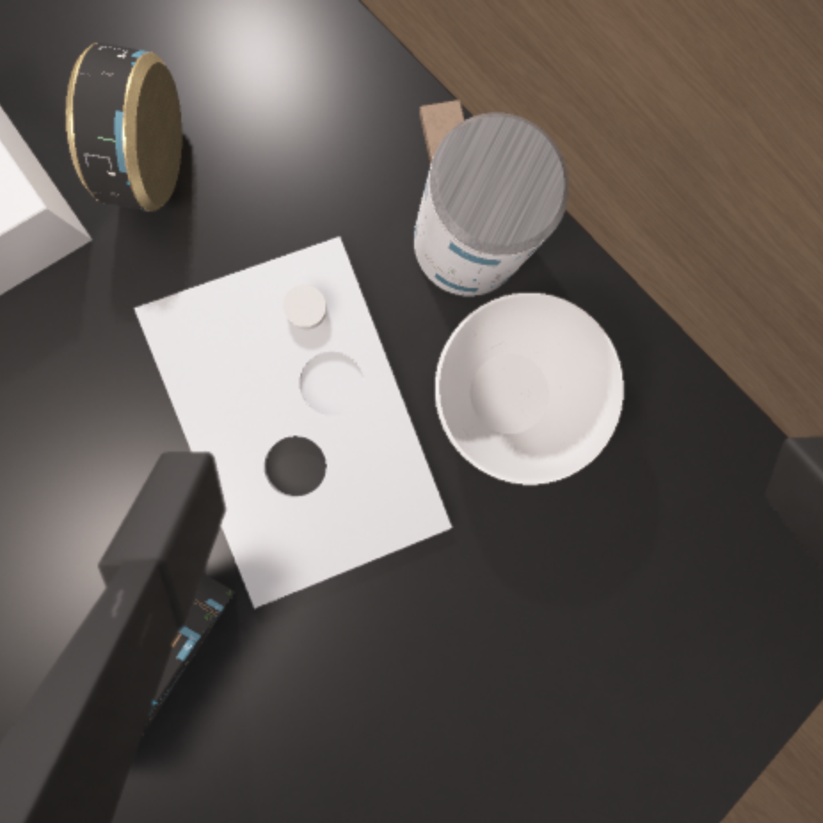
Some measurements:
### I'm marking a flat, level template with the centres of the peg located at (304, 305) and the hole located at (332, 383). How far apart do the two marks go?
0.051 m.

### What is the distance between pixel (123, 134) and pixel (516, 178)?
0.207 m.

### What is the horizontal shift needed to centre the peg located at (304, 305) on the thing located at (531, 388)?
0.147 m.

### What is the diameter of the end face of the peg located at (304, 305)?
0.027 m.

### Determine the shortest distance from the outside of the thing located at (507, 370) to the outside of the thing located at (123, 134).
0.191 m.

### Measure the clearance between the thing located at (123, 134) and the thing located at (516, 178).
0.155 m.

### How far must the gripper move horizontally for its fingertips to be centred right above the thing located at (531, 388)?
0.082 m.

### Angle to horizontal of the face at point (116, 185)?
66°.

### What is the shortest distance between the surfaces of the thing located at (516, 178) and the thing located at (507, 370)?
0.013 m.

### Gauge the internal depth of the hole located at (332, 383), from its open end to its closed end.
0.005 m.

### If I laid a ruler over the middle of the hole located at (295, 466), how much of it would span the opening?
0.040 m.

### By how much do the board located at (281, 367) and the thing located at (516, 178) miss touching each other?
0.043 m.

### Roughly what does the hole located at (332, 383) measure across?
0.042 m.

